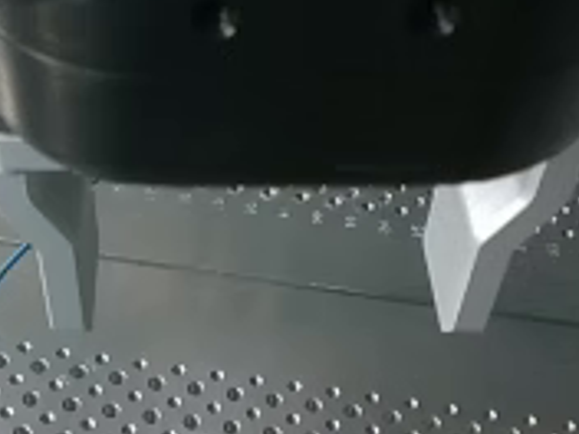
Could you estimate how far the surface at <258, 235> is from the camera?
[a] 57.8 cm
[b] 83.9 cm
a
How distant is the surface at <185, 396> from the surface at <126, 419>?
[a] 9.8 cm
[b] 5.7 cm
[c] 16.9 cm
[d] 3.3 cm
d
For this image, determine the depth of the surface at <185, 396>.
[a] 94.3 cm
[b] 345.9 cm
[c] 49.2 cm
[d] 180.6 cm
c
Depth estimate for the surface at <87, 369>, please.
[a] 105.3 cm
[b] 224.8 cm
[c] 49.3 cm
c
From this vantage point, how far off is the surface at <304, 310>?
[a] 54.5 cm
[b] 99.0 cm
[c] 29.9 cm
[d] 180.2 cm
a
